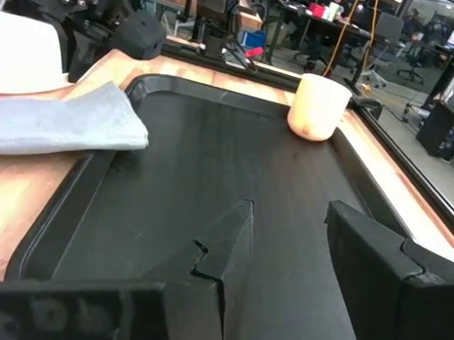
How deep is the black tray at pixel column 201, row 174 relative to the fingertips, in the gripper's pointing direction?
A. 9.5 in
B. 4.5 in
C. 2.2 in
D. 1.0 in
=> A.
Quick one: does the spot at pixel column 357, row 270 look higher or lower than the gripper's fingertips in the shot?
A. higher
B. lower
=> B.
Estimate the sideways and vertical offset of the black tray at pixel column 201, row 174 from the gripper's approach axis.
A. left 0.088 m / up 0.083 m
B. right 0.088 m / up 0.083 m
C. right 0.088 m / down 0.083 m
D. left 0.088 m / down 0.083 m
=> D.
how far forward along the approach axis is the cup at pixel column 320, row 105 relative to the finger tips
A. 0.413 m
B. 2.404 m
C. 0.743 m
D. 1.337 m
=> A.
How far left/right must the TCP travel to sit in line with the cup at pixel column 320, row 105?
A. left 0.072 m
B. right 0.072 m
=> B.
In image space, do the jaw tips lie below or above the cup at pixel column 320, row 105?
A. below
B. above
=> A.
